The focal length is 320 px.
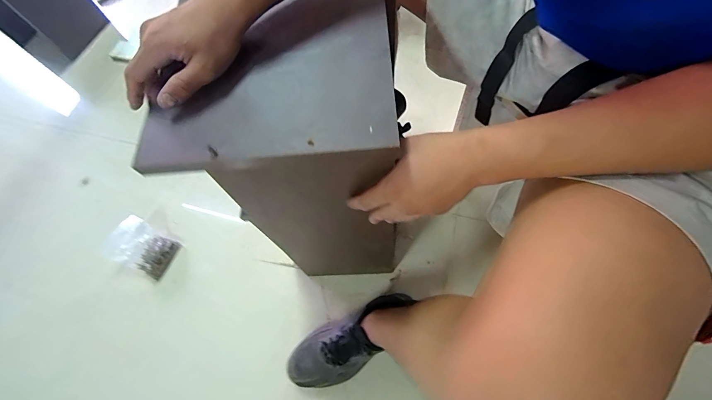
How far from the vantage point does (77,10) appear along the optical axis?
4.060ft

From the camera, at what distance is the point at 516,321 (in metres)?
0.232

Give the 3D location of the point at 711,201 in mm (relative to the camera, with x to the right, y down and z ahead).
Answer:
(265, 1, 241)

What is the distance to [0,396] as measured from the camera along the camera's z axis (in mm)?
724

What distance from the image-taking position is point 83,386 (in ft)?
2.378

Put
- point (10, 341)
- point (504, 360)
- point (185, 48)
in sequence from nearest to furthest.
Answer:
point (504, 360), point (185, 48), point (10, 341)

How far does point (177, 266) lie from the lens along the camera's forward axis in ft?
2.696

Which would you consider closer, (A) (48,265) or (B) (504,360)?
(B) (504,360)

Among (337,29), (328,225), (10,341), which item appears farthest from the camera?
(10,341)

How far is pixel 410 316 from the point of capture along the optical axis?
0.453 m

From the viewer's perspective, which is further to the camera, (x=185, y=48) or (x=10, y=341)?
(x=10, y=341)

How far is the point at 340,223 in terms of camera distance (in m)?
0.580

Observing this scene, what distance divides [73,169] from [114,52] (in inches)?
18.33

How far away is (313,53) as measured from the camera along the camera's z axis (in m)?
0.350

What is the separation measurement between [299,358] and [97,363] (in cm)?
48.9

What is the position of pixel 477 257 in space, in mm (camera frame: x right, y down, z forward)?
(273, 130, 725)

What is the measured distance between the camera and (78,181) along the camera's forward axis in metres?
0.918

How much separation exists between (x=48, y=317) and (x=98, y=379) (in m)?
0.197

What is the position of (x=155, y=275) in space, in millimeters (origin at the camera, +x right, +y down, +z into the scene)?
(-486, 184, 783)

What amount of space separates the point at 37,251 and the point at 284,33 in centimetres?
88.9

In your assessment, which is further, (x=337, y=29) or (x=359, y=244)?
(x=359, y=244)

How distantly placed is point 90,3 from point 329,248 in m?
1.495

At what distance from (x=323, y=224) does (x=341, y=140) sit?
0.999 ft
